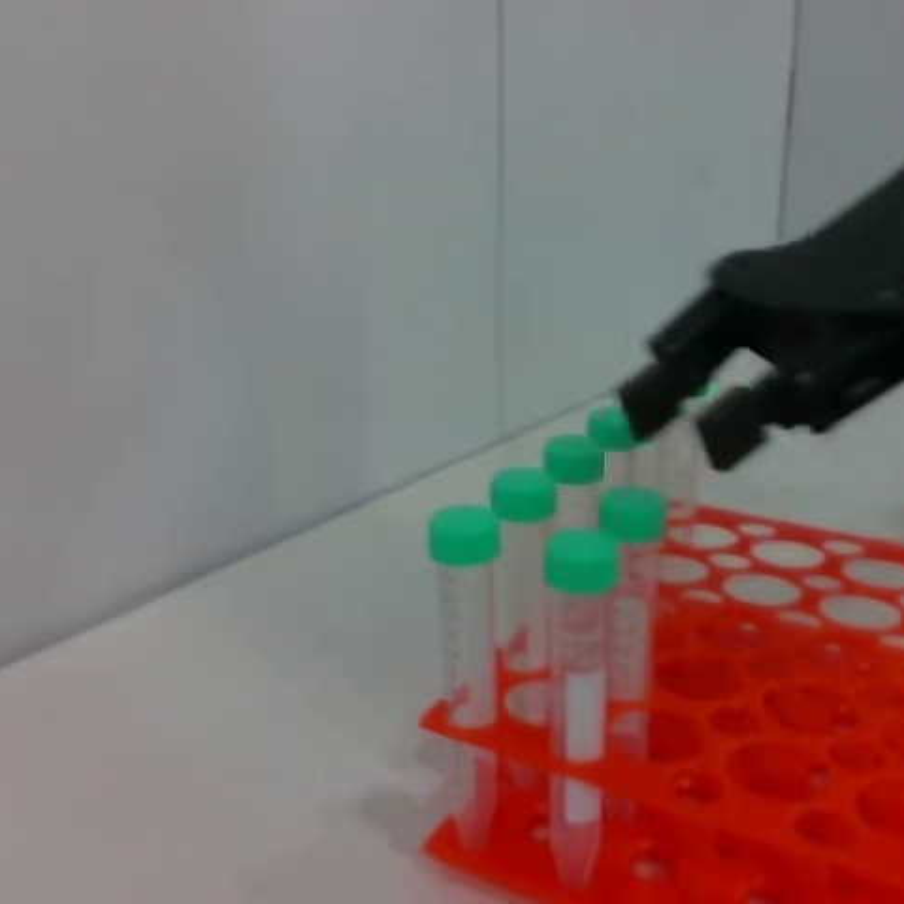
[request] i need the depth for the test tube at pixel (464, 532)
I need it in centimeters. Roughly is fine. Number only.
[reply] 34
[request] need width of the green cap at pixel (581, 556)
I need it in centimeters. Roughly is fine. Number only.
[reply] 2
[request] Guess how far the green cap at pixel (581, 556) is from the lens. I need it in centimeters. Roughly is fine. Number only.
[reply] 32
[request] What is the true 3D distance from the green cap at pixel (581, 556) to the test tube at pixel (464, 532)? I need it in centimeters. Roughly is fine. Number only.
[reply] 4
